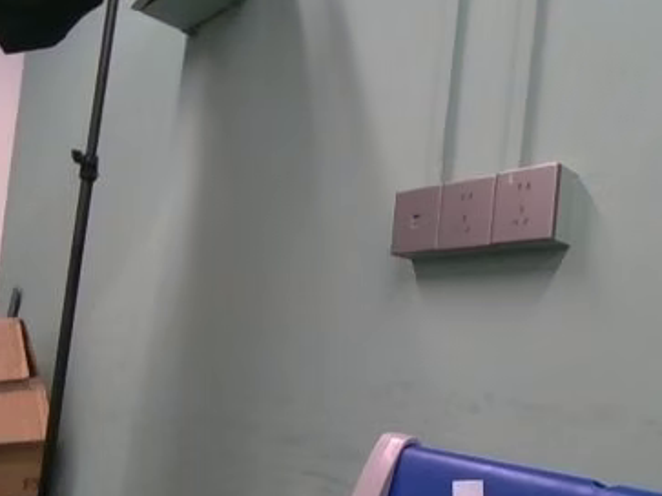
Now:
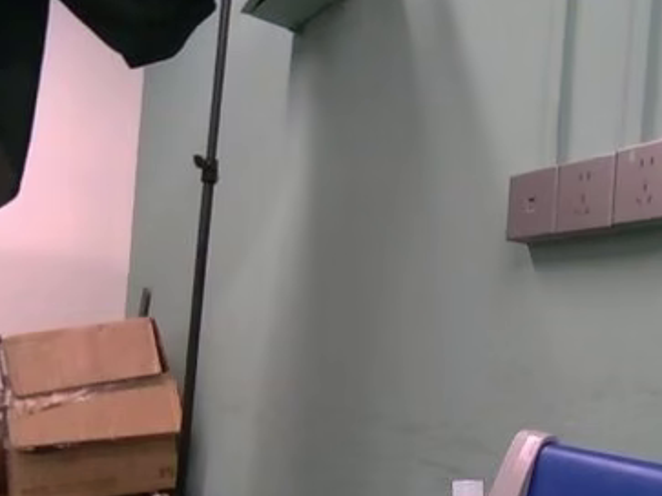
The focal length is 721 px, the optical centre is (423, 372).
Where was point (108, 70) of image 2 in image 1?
out of view
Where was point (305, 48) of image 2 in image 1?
[198, 51]
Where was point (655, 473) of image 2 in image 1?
[506, 472]
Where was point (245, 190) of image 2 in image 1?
[128, 191]
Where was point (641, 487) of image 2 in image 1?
[493, 486]
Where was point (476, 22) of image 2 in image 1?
[369, 41]
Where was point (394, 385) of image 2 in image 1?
[276, 395]
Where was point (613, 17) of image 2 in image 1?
[498, 47]
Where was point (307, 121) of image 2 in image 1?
[196, 124]
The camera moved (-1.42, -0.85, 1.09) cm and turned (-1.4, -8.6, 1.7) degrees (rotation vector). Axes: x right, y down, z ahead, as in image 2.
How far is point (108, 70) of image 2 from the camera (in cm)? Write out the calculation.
Match in image 1: out of view, so can't triangulate
Estimated depth ~ 252.2 cm
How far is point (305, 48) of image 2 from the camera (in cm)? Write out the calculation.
Match in image 1: (198, 51)
Lens distortion: small
Corrected for the turn = (198, 51) rotated by (1.4, 8.6, -1.7) degrees = (301, 47)
Parallax in x = 301 - 305 = -4 px, too small to triangulate
Estimated depth ~ 155.6 cm
